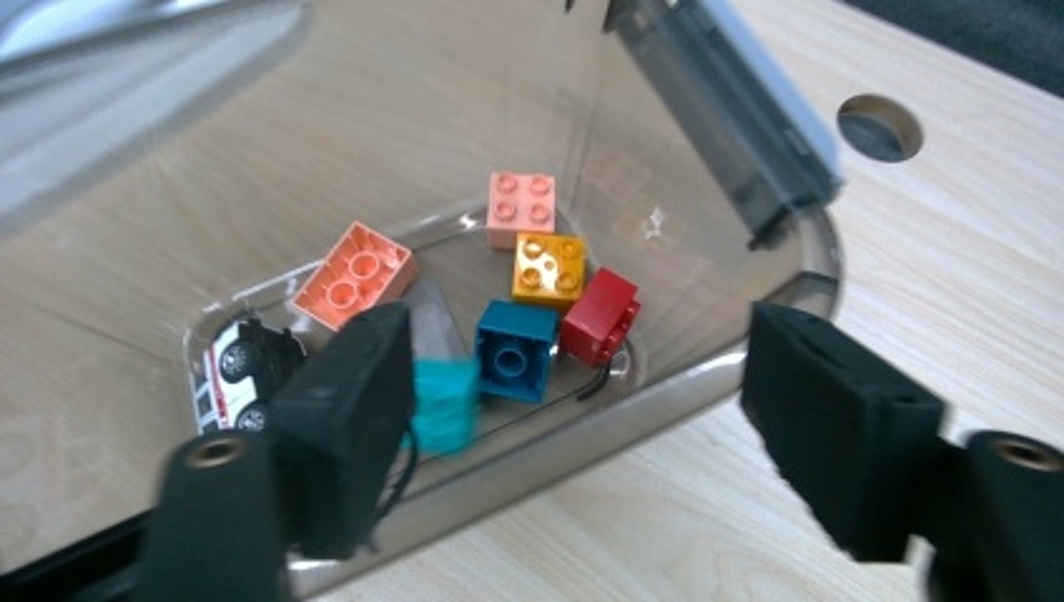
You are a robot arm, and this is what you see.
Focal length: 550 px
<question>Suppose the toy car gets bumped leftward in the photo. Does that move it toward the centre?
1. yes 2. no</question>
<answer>2.</answer>
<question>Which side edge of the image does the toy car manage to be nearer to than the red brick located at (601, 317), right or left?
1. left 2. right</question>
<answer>1.</answer>
